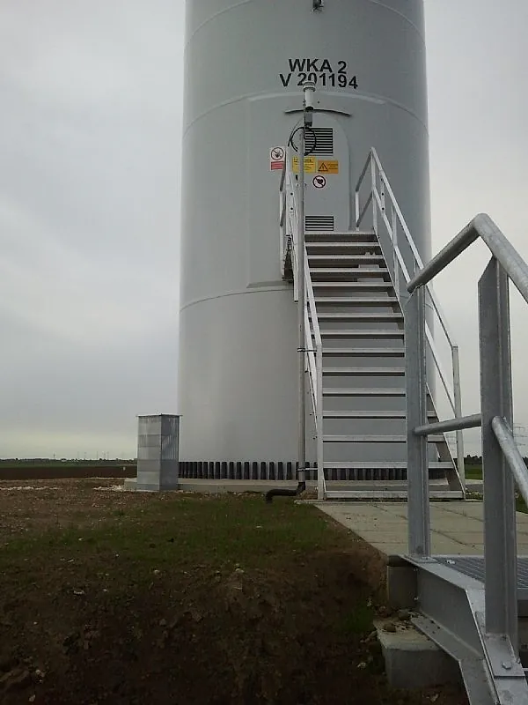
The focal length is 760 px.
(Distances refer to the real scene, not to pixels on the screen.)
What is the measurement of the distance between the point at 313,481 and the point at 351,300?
228 cm

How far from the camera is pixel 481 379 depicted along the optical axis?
8.40 ft

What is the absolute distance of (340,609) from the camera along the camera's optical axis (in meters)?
3.58

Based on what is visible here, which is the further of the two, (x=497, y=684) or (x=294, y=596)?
(x=294, y=596)

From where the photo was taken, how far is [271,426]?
1048cm

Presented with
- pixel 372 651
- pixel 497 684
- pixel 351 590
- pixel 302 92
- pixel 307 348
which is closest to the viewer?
pixel 497 684

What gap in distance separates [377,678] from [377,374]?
5.42 m

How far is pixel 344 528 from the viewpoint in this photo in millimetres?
4980

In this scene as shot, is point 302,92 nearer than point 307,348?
No

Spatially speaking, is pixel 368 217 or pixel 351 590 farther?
pixel 368 217

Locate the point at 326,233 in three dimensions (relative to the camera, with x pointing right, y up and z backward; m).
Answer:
(0.85, 1.61, -10.26)

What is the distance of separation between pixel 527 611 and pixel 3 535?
3.20 meters

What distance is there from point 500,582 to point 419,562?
2.95ft

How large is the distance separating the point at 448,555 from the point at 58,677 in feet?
6.18

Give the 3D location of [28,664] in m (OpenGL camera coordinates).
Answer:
(-0.97, -1.28, -3.12)

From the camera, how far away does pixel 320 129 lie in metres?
11.1

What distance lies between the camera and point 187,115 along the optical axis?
40.5ft

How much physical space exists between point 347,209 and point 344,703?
896 centimetres

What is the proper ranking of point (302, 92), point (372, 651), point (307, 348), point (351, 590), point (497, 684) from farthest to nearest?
point (302, 92)
point (307, 348)
point (351, 590)
point (372, 651)
point (497, 684)

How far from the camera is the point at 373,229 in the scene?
10555 mm

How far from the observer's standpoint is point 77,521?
543cm

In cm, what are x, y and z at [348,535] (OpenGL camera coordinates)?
(51, -111, -460)

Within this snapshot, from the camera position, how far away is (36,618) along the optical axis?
3.34 m
